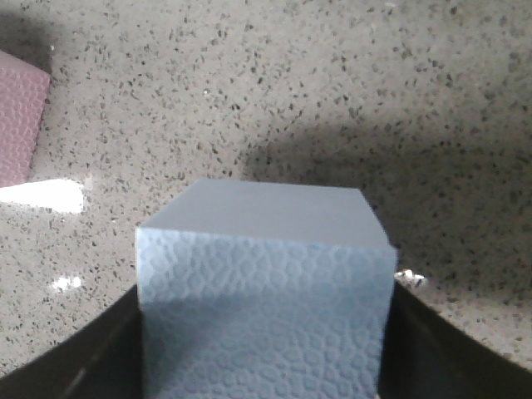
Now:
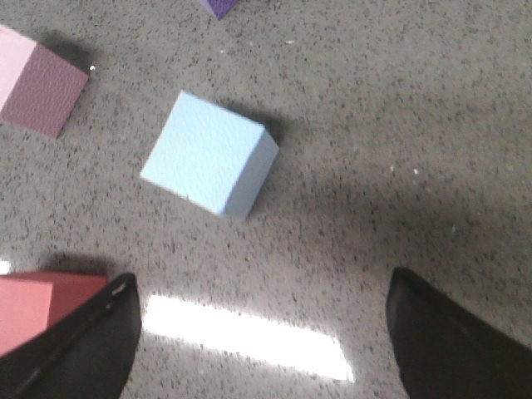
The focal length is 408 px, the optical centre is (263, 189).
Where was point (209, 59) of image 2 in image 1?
[248, 26]
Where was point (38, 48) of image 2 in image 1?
out of view
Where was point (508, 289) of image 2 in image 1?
out of view
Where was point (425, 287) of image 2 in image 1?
on the gripper
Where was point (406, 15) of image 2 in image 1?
out of view
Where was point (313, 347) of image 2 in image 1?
out of view
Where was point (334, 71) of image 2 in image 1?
[526, 33]
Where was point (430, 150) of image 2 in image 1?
out of view
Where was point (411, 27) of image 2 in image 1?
out of view
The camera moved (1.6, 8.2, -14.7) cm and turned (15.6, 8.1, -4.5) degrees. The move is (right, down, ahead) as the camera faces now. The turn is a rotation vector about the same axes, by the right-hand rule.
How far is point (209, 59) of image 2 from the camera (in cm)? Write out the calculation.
Match in image 1: (248, 26)
Lens distortion: small
Corrected for the turn = (248, 26) rotated by (-15.6, -8.1, 4.5) degrees = (200, 141)
Parallax in y = 141 - 59 = 82 px
Pixels from centre = 141 - 189 = -48 px
Depth = (focal length * move down - pixels from centre * move ahead) / parallax = (408 * 8.2 - (-48) * (-14.7)) / 82 = (3345.6 - 705.6) / 82 = 2640 / 82 = 32.2 cm
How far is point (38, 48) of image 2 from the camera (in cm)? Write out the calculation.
Match in image 1: out of view, so can't triangulate
Depth by eye ~ 28.0 cm
